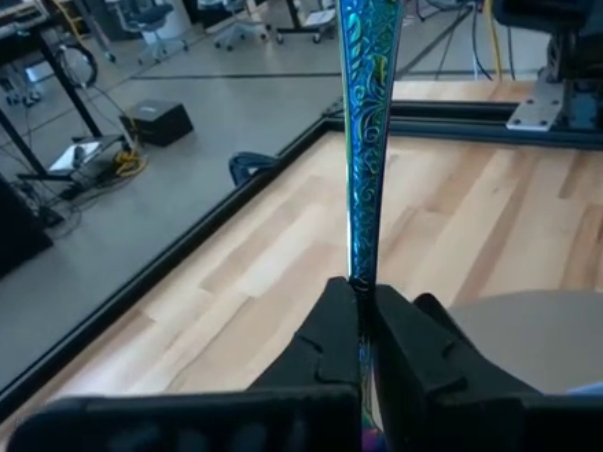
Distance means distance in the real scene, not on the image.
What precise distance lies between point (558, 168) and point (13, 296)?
8.258 feet

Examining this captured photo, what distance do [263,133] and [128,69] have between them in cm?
316.2

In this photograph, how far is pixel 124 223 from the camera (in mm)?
2534

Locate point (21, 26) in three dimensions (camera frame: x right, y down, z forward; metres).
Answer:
(-1.690, -1.205, 2.769)

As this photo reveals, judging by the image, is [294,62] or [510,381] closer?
[510,381]

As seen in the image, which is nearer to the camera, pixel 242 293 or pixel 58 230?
pixel 242 293

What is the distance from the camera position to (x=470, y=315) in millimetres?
357

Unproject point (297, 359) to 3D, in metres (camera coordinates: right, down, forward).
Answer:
(-0.001, 0.020, 0.068)

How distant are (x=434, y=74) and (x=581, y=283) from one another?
280.1cm

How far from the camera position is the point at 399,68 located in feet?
10.311

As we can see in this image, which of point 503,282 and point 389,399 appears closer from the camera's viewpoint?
point 389,399

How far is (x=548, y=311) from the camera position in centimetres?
33.6

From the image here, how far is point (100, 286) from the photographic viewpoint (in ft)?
6.922

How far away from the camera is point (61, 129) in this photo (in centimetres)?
391.2

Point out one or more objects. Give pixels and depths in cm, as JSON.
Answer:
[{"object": "spoon", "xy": [366, 125], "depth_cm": 9.3}]

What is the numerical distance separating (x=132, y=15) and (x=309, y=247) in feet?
18.638

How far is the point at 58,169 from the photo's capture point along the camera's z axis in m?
3.101

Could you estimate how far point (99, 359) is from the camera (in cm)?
45.3
